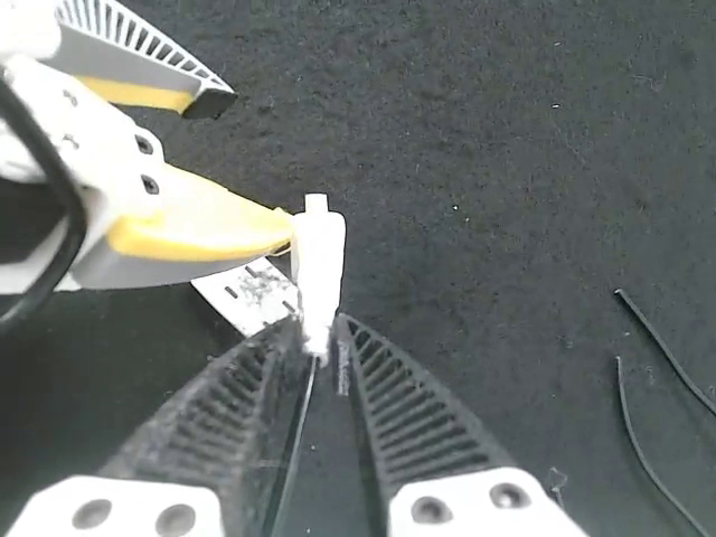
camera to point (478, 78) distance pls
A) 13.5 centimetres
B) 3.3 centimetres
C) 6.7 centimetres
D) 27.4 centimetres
D
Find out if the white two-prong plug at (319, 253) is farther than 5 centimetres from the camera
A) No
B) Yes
B
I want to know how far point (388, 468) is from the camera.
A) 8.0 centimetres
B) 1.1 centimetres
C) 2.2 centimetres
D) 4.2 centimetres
A
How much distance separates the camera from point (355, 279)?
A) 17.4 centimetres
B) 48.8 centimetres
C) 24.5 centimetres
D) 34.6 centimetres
C
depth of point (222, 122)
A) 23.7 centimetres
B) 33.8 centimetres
A
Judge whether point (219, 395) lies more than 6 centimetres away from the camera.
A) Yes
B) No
A
